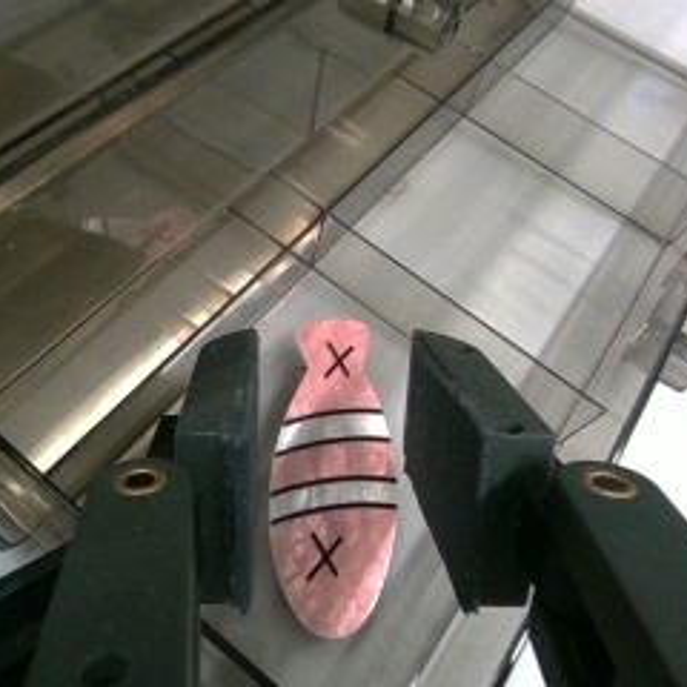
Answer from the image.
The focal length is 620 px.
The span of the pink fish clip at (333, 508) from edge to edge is 0.02 m.
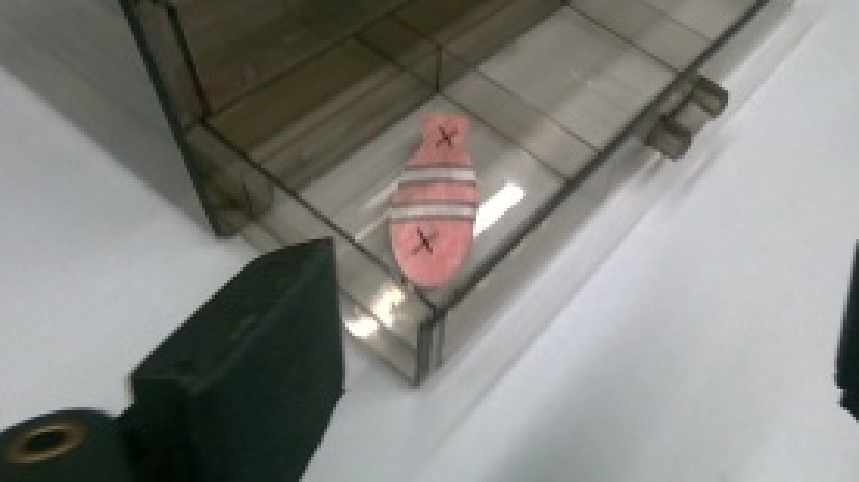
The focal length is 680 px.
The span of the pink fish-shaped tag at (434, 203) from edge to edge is 0.02 m.
